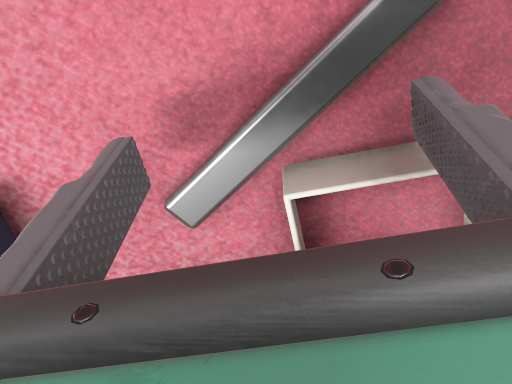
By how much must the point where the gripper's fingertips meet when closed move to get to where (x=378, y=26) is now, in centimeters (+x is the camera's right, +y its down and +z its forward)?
(4.2, -4.3, -0.5)

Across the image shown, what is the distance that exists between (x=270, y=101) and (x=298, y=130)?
1.8 centimetres

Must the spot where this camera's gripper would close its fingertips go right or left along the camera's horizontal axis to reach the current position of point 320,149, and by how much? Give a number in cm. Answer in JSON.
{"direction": "right", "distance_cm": 2.4}

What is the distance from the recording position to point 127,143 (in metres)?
0.180

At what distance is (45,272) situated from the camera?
115 millimetres

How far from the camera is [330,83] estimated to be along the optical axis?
19.1cm

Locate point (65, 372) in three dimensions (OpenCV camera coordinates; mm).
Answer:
(-27, 26, 65)

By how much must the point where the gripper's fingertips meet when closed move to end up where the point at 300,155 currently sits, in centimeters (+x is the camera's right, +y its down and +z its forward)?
(1.5, 0.5, 3.3)

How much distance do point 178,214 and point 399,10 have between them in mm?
135

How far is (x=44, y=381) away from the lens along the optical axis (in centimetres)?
6.3

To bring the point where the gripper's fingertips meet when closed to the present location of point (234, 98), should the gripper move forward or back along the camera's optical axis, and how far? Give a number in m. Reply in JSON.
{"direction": "forward", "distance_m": 0.020}

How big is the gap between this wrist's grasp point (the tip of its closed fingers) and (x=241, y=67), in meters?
0.036

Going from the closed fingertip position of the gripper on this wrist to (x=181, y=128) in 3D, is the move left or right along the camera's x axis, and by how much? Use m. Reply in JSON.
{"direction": "left", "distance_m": 0.041}

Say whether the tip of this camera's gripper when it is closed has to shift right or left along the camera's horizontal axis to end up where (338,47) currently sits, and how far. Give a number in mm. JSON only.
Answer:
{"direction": "right", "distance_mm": 27}

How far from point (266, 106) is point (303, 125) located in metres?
0.019

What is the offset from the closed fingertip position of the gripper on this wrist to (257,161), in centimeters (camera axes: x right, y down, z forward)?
(-0.6, 0.8, 2.7)

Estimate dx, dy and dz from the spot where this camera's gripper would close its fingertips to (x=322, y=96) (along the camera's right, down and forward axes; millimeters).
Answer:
(22, -18, 10)

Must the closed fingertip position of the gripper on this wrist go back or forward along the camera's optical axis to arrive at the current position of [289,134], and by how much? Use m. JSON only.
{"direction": "forward", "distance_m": 0.019}

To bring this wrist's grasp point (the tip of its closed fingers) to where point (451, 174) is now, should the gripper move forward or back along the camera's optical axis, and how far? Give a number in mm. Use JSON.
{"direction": "back", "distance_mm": 48}

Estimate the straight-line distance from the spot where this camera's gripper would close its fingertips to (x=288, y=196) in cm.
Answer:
2.8
